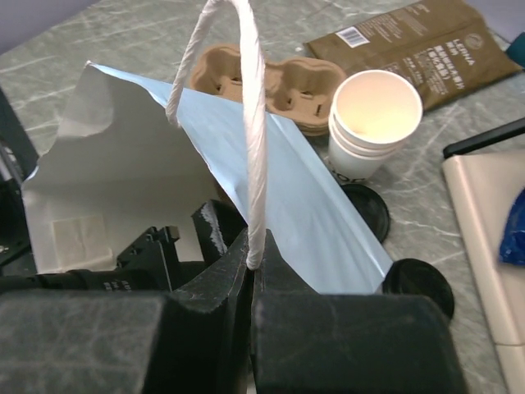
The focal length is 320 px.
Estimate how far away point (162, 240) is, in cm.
19.5
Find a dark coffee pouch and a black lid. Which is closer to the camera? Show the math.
Dark coffee pouch: pixel (436, 43), depth ≈ 48.8 cm
Black lid: pixel (367, 201), depth ≈ 42.5 cm
Comparison: 42.5 < 48.8
Closer to the camera: black lid
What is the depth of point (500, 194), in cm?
40.2
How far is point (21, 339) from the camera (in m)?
0.031
